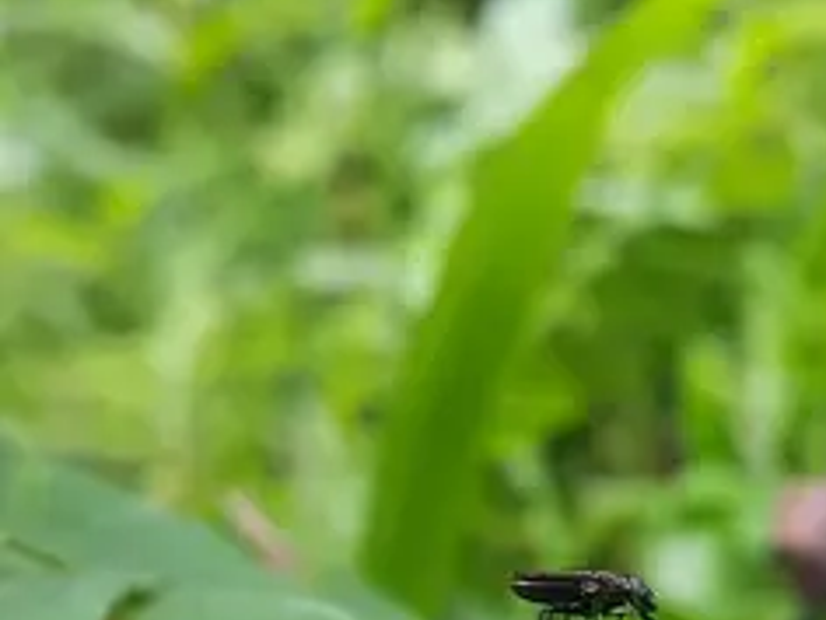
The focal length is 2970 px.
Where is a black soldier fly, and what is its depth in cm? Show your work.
Position in the image: (586, 604)
Edge pixels: (516, 593), (656, 607)
Size in pixels = √((656 − 516)² + (607 − 593)²) = 141 px
Physical size ≈ 1.3 cm
Depth = focal length × physical size ÷ size in pixels = 2970 × 1.3 ÷ 141 = 27.4 cm
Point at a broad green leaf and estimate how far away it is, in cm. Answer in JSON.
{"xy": [526, 260], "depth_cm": 41.6}
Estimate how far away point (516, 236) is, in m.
0.414
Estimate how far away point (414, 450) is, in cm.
41.7
